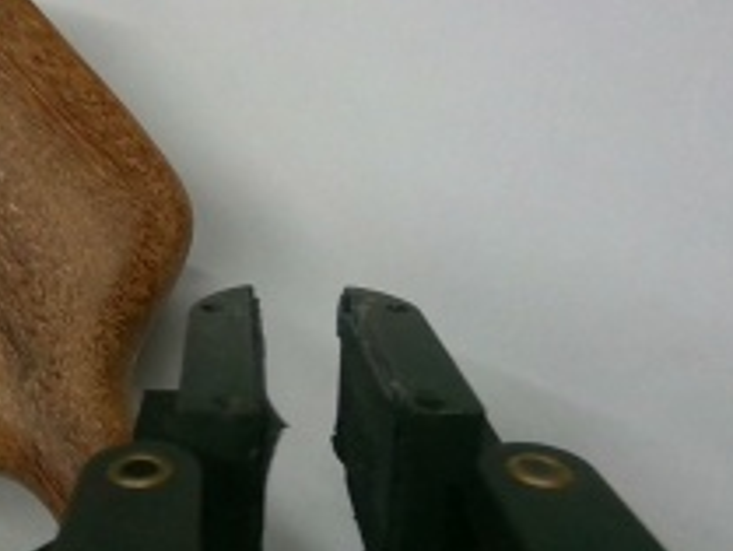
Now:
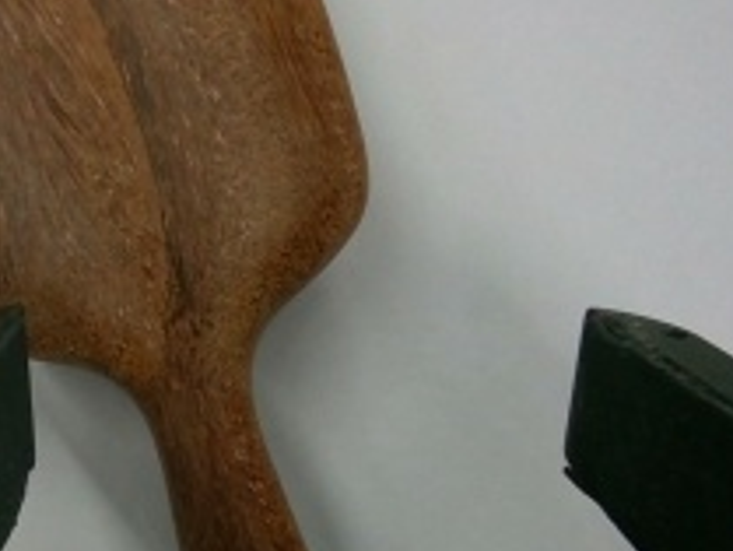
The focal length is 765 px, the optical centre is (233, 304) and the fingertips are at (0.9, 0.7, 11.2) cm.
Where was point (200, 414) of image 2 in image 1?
[77, 466]
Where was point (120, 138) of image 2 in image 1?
out of view
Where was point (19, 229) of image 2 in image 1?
out of view
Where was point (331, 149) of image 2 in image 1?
[129, 178]
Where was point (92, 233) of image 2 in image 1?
out of view
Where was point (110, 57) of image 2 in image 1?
out of view
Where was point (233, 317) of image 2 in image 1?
[79, 361]
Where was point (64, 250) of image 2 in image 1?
out of view
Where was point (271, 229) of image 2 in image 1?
[90, 267]
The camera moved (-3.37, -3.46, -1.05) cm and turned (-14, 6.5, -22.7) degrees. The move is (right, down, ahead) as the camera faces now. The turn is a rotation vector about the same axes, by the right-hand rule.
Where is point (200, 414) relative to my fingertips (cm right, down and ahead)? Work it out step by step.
Match in image 1: (77, 466)
Lens distortion: small
Corrected for the turn = (77, 466) rotated by (14, -6.5, 22.7) degrees = (-27, 192)
Disparity in x = -27 − 200 = -227 px
Pixels from centre = -27 − 233 = -260 px
Depth = (focal length × move right − pixels from centre × move ahead) ÷ disparity = (765 × (-3.37) − (-260) × (-1.05)) ÷ (-227) = (-2578.05 − 273) ÷ (-227) = -2851.05 ÷ (-227) = 12.6 cm
Right of the camera = (x − centre x) × depth ÷ focal length = (200 − 233) × 12.6 ÷ 765 = -0.5 cm
Down from the camera = (y − centre y) × depth ÷ focal length = (414 − 304) × 12.6 ÷ 765 = 1.8 cm
From the fingertips = (right, down, depth) − fingertips = (-0.5, 1.8, 12.6) − (0.9, 0.7, 11.2) = (-1.4, 1.1, 1.4) cm
Between the fingers? maybe
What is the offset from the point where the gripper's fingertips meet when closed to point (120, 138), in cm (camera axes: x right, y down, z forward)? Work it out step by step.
Match in image 1: out of view, so can't triangulate
Depth by eye ≈ 12.5 cm
Right of the camera = (x − centre x) × depth ÷ focal length = (120 − 233) × 12.5 ÷ 765 = -1.8 cm
Down from the camera = (y − centre y) × depth ÷ focal length = (138 − 304) × 12.5 ÷ 765 = -2.7 cm
From the fingertips = (right, down, depth) − fingertips = (-1.8, -2.7, 12.5) − (0.9, 0.7, 11.2) = (-2.7, -3.4, 1.3) cm
Between the fingers? no
